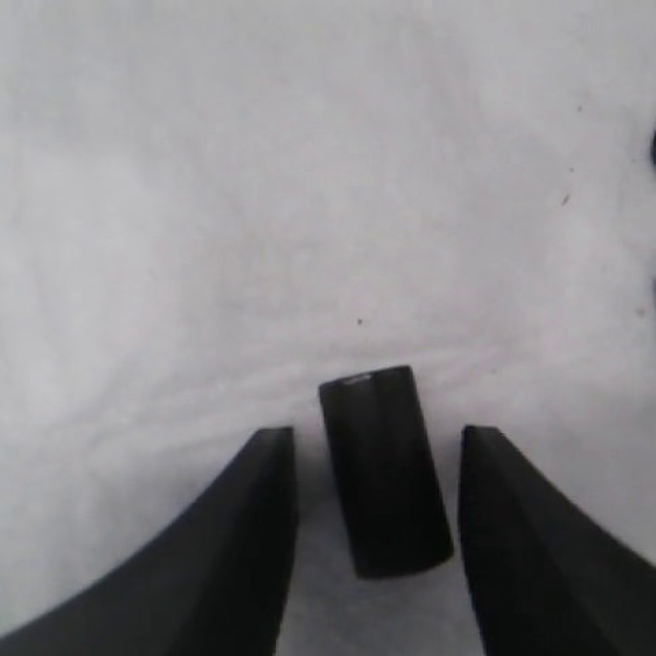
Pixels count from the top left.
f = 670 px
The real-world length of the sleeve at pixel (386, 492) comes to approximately 32 mm.
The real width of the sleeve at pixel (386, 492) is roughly 17 mm.
